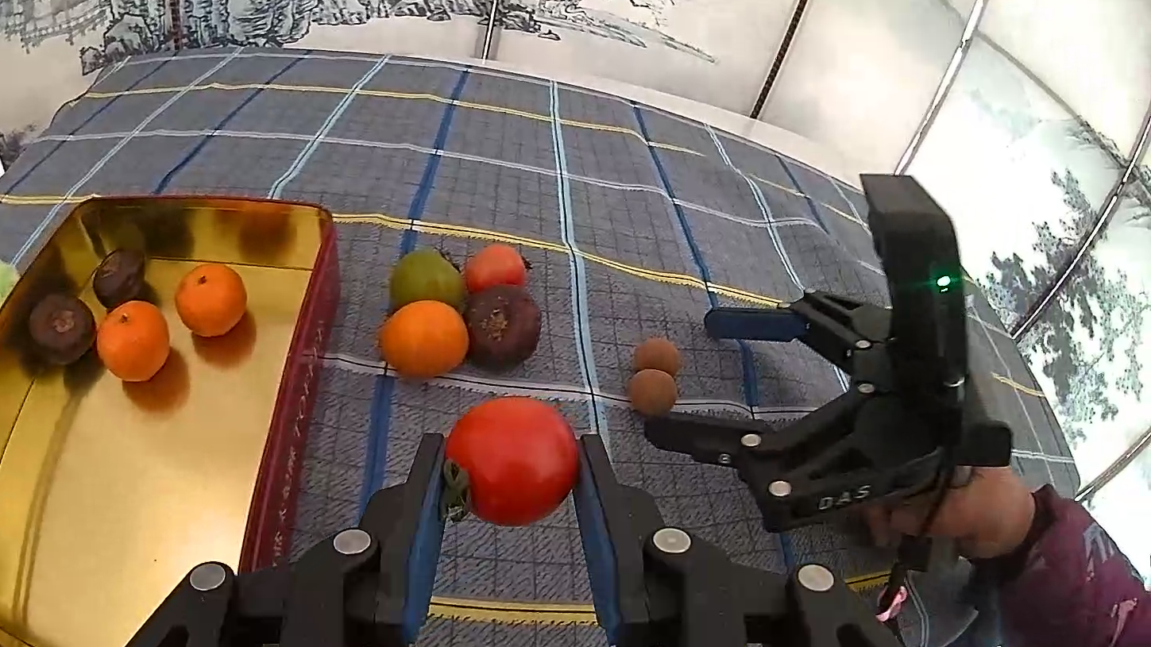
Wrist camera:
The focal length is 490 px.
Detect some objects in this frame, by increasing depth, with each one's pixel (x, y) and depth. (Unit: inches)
orange fruit: [133, 341]; 7.0 in
orange fruit: [210, 300]; 8.1 in
orange fruit: [426, 339]; 8.5 in
small brown ball: [504, 321]; 9.3 in
green lime: [422, 274]; 9.5 in
small brown ball: [655, 353]; 9.9 in

